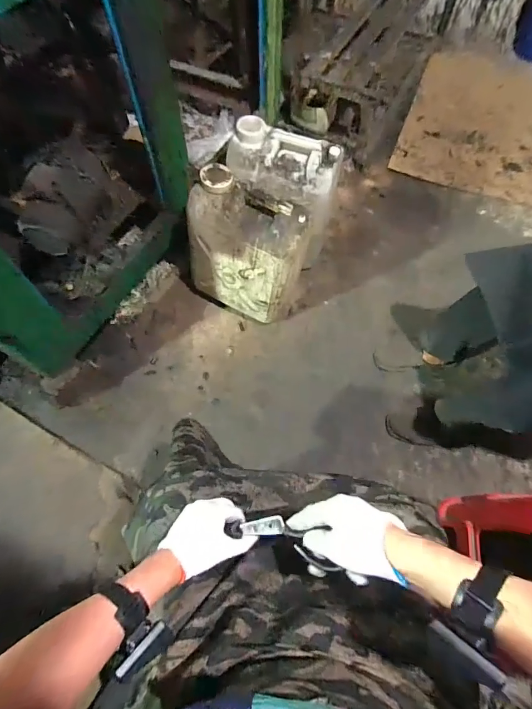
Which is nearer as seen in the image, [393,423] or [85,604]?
[85,604]

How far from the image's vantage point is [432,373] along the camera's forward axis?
118.4 centimetres

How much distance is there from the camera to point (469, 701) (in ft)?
1.482

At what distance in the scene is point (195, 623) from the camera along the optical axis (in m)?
0.493

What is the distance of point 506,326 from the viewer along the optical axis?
0.908 metres

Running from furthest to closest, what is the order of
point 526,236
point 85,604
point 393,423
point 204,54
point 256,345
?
point 204,54 → point 526,236 → point 256,345 → point 393,423 → point 85,604

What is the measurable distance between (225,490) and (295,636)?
22.4 cm

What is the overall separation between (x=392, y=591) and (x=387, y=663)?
0.077 m

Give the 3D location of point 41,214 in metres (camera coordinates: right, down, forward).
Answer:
(-0.615, -0.384, 1.060)

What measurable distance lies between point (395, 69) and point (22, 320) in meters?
2.015

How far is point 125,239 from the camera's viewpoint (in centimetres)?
137.2

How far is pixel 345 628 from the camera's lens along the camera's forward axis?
1.635 feet

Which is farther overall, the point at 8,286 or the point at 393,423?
the point at 393,423

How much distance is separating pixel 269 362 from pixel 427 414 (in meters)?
0.514

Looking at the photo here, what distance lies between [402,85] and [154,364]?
1787 millimetres

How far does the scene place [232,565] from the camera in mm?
544

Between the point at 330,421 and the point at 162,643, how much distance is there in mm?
751

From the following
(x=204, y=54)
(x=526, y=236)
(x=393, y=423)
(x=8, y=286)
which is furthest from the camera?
(x=204, y=54)

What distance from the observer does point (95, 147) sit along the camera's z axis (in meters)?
1.173

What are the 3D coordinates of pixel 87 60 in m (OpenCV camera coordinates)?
(-0.671, -1.103, 1.450)

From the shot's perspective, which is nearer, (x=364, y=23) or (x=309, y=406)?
(x=309, y=406)

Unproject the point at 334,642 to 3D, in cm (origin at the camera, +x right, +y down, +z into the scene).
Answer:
(8.7, 36.3, 48.8)

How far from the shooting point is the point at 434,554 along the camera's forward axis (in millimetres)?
396
